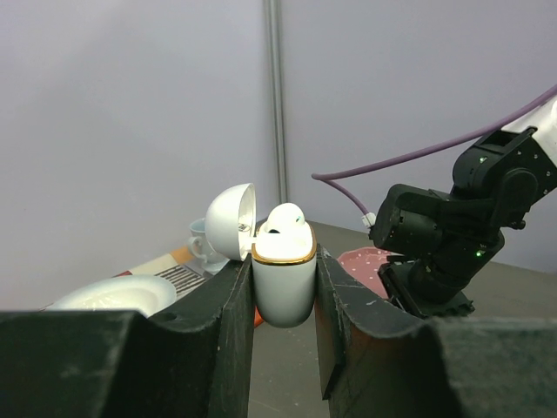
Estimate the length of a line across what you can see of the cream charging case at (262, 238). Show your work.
Actual size ≈ 5.1 cm
Opposite edges: (228, 189), (311, 308)
Size in pixels = sqrt((311 - 228)^2 + (308 - 189)^2) = 145 px
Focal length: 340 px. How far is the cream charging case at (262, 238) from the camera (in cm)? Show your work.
Distance = focal length * actual size / size in pixels = 340 * 5.1 / 145 = 12.0 cm
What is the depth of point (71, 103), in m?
0.587
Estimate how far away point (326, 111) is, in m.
0.898
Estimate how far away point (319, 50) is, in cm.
85.9
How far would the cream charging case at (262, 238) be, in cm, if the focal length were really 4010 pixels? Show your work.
Distance = focal length * actual size / size in pixels = 4010 * 5.1 / 145 = 141.0 cm
